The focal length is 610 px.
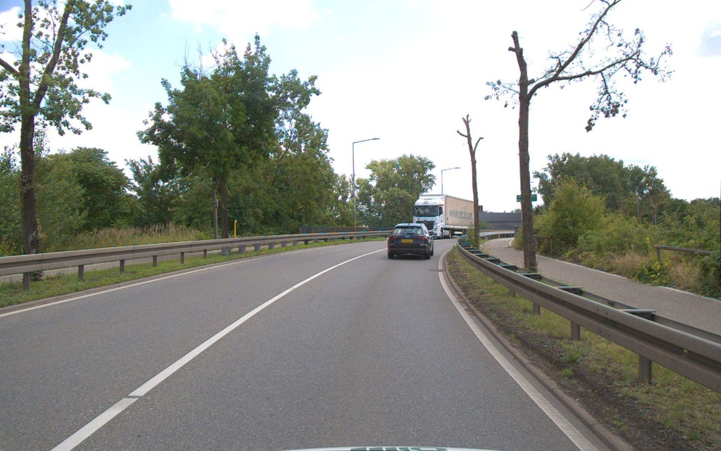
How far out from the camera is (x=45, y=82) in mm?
12750

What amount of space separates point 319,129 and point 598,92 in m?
37.7

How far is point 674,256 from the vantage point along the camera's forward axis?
46.7 ft

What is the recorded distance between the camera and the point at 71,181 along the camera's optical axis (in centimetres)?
2661

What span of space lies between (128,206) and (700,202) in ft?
89.8

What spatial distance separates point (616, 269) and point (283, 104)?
15073mm

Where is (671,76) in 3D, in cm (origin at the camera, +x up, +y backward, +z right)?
(272, -1187, 598)

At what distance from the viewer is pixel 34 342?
735 cm

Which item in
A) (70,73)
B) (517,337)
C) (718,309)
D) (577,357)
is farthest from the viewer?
(70,73)

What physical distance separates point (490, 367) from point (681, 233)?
421 inches

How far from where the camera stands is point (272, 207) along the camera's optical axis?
1568 inches

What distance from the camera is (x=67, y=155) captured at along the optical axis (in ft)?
107

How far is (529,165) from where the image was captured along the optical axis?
12662 millimetres

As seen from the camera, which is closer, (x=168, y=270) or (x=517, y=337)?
(x=517, y=337)

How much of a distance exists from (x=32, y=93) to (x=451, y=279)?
10.5 meters

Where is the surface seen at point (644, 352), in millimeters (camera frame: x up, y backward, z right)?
(-1024, -4999, 2293)

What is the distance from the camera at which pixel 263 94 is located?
24920 mm

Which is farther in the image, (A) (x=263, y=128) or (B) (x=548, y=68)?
(A) (x=263, y=128)

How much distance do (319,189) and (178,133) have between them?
78.4 feet

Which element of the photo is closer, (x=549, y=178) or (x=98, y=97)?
(x=98, y=97)

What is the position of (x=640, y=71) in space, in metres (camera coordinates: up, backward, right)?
(2.91, -12.36, 5.59)

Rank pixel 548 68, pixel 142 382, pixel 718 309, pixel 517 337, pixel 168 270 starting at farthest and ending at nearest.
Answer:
pixel 168 270, pixel 548 68, pixel 718 309, pixel 517 337, pixel 142 382

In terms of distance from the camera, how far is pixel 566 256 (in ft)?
69.0
